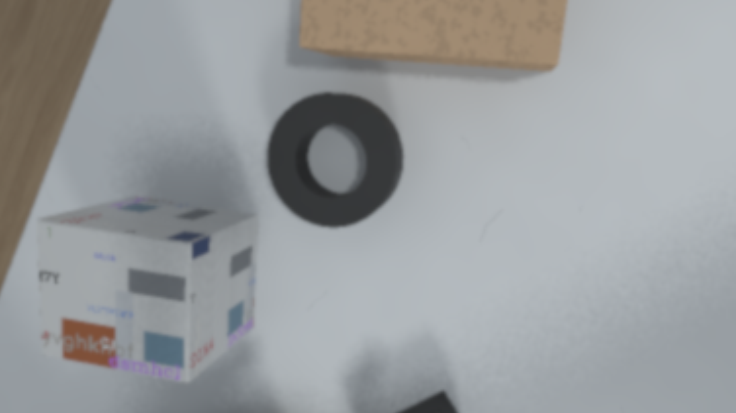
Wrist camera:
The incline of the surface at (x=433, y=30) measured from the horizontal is 0°.
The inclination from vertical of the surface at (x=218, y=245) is 0°.
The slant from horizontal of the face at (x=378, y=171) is 0°.
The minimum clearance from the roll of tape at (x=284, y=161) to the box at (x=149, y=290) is 21 millimetres.
